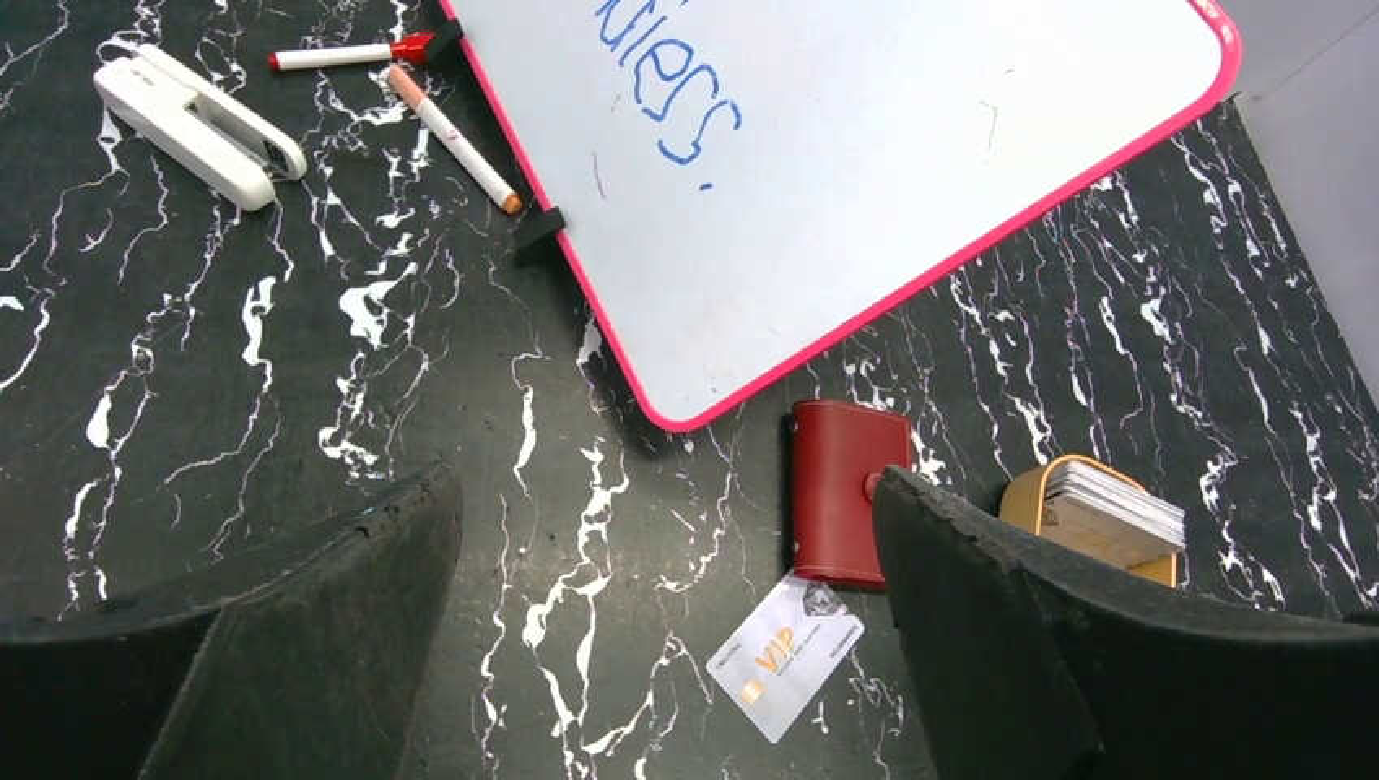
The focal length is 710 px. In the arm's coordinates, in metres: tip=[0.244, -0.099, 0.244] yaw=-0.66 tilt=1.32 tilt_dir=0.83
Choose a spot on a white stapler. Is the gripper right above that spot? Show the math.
White stapler: pixel (195, 124)
Where the gripper would land: (530, 618)
Error right in the image ≈ -0.200 m
Error up in the image ≈ 0.237 m
Image right, in the arm's axes = (cos(yaw), sin(yaw)) = (cos(-0.66), sin(-0.66)) = (0.790, -0.613)
Image up, in the arm's axes = (-sin(yaw), cos(yaw)) = (0.613, 0.790)
Move = error right × image right + error up × image up = -0.200 × (0.790, -0.613) + 0.237 × (0.613, 0.790) = (-0.013, 0.310) m
New position = tip + move = (0.244, -0.099) + (-0.013, 0.310) = (0.231, 0.211) m
Distance to move = √((-0.013)² + 0.310²) = 0.310 m
Lined up (within 0.02 m)? 0.310 ≥ 0.02, so no
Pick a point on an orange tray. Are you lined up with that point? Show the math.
Orange tray: pixel (1026, 499)
Where the gripper would land: (530, 618)
Error right in the image ≈ 0.290 m
Error up in the image ≈ 0.078 m
Image right, in the arm's axes = (cos(yaw), sin(yaw)) = (cos(-0.66), sin(-0.66)) = (0.790, -0.613)
Image up, in the arm's axes = (-sin(yaw), cos(yaw)) = (0.613, 0.790)
Move = error right × image right + error up × image up = 0.290 × (0.790, -0.613) + 0.078 × (0.613, 0.790) = (0.277, -0.116) m
New position = tip + move = (0.244, -0.099) + (0.277, -0.116) = (0.521, -0.215) m
Distance to move = √(0.277² + (-0.116)²) = 0.300 m
Lined up (within 0.02 m)? 0.300 ≥ 0.02, so no
